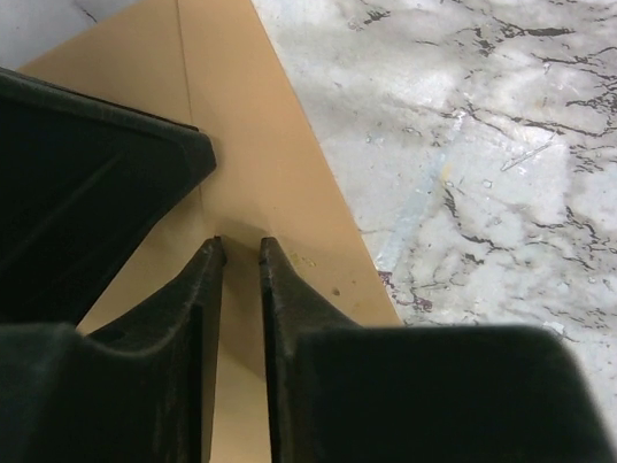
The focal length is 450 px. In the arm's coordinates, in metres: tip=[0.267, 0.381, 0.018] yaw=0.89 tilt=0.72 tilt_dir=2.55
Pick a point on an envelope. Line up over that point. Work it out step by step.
Envelope: at (187, 58)
Going straight down, the gripper lands at: (245, 247)
Error right in the picture ≈ -0.017 m
Error up in the picture ≈ 0.062 m
Picture right, in the arm's axes = (cos(yaw), sin(yaw)) = (cos(0.89), sin(0.89)) = (0.629, 0.777)
Picture up, in the arm's axes = (-sin(yaw), cos(yaw)) = (-0.777, 0.629)
Move = error right * picture right + error up * picture up = -0.017 * (0.629, 0.777) + 0.062 * (-0.777, 0.629) = (-0.059, 0.026) m
Goal = tip + move = (0.267, 0.381) + (-0.059, 0.026) = (0.208, 0.407) m
Distance to move = sqrt((-0.059)^2 + 0.026^2) = 0.064 m
Lined up before the move (within 0.02 m)? 0.064 >= 0.02, so no
